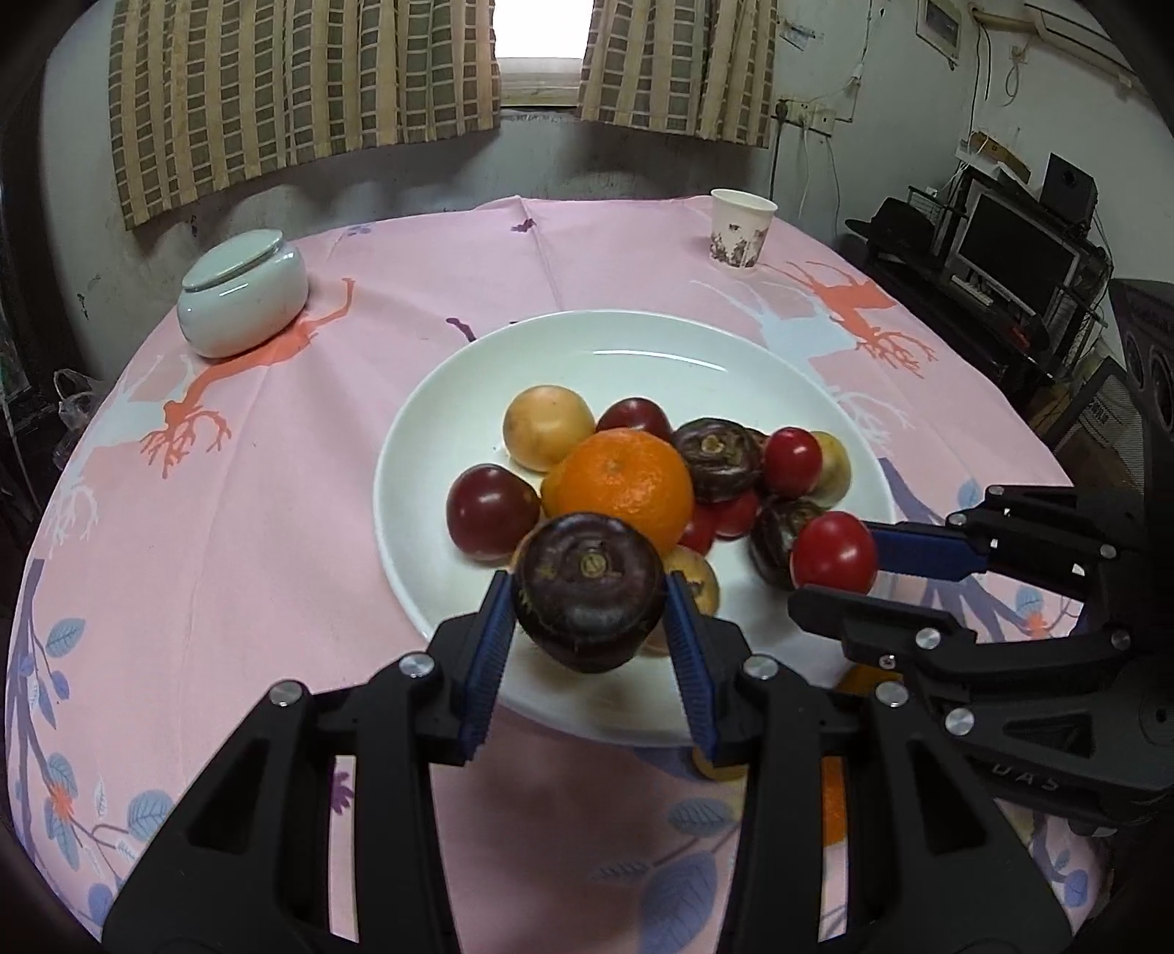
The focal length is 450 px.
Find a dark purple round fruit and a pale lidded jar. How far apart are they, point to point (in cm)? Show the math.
Dark purple round fruit: at (589, 591), depth ≈ 10.7 cm
Pale lidded jar: at (243, 293), depth ≈ 27.3 cm
Difference in the image plane ≈ 33.5 cm
Depth difference = 27.3 − 10.7 = 16.6 cm
Total distance = √(difference in the image plane² + depth difference²) = √(33.5² + 16.6²) = 37.4 cm
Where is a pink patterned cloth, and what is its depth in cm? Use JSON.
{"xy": [221, 513], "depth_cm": 19.5}
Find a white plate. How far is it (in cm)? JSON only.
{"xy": [661, 359], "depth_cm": 28.7}
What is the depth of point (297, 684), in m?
0.064
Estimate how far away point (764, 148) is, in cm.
83.1
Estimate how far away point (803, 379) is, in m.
0.258
